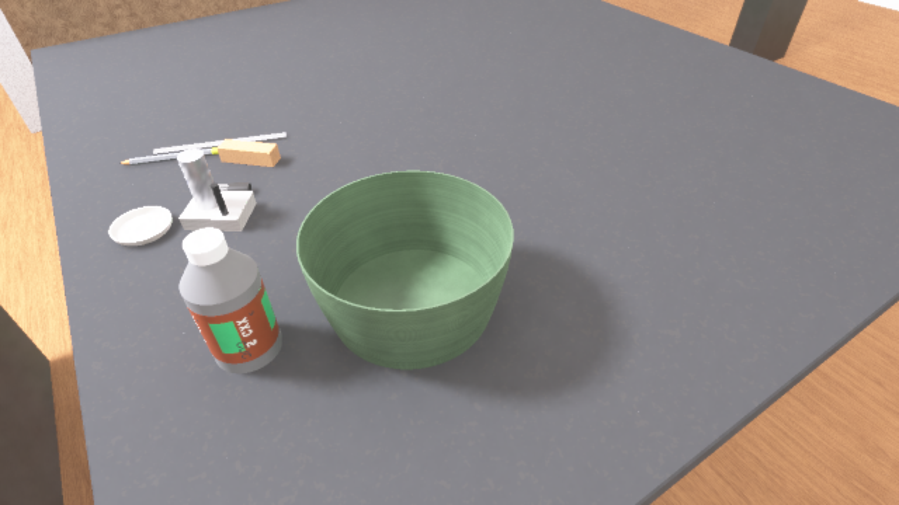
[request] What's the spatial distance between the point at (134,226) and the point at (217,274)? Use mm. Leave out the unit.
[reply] 296
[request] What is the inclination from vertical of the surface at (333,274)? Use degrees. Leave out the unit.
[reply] 13
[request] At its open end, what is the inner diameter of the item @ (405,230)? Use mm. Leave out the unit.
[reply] 188
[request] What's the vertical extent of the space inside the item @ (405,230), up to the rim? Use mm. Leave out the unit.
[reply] 94
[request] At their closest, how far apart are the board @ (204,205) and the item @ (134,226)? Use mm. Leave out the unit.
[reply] 14
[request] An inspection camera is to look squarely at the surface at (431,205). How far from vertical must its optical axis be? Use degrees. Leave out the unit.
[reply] 81
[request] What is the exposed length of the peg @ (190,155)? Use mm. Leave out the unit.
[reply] 68
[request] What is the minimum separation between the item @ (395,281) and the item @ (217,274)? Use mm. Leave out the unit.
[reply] 34
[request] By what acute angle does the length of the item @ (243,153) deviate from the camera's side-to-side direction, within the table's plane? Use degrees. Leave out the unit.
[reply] 11
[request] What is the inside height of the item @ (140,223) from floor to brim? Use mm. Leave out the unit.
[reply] 8
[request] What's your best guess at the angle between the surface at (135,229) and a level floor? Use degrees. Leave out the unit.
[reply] 0
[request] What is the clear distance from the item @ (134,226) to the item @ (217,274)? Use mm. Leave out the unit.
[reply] 181
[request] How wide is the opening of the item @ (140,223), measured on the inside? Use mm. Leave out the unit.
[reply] 64
